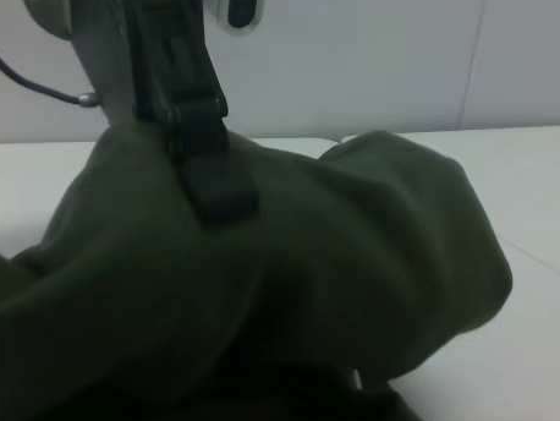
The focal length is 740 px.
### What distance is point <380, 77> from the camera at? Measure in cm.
90.7 cm

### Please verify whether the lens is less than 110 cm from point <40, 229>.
yep

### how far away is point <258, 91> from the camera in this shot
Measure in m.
0.848 m

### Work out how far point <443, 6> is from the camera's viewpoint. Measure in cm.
90.2 cm

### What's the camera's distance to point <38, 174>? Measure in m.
0.677 m

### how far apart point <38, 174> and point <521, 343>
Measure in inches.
17.3 in

